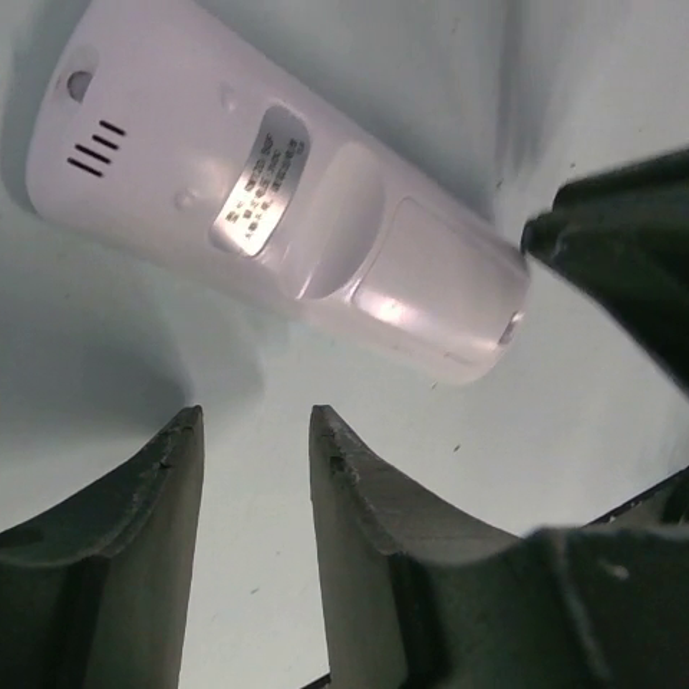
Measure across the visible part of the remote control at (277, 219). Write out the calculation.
Actual size ≈ 4.2 cm
Endpoints: (246, 297), (325, 102)
Size in the image = √((325 − 246)² + (297 − 102)²) = 210 px
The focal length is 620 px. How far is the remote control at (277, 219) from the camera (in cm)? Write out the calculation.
Distance from the camera = focal length × actual size / size in the image = 620 × 4.2 / 210 = 12.4 cm
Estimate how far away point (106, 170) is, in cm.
10.3
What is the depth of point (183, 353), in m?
0.14
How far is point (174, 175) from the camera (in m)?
0.11
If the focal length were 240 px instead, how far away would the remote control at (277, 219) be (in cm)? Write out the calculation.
Distance from the camera = focal length × actual size / size in the image = 240 × 4.2 / 210 = 4.8 cm
